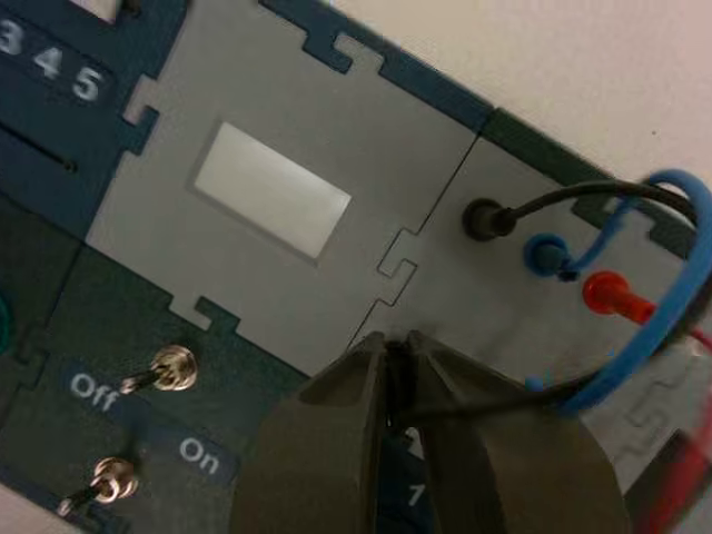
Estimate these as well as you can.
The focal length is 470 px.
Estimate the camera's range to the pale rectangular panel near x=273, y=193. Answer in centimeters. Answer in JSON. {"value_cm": 15.9}
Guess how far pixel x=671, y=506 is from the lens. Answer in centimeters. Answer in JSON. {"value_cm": 15.9}
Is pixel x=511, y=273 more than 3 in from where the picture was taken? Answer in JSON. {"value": true}
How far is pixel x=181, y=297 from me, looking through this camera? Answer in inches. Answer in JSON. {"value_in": 6.6}
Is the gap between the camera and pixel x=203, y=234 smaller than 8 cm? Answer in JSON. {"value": false}
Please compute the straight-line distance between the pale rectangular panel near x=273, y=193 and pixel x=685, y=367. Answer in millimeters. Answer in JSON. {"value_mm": 148}
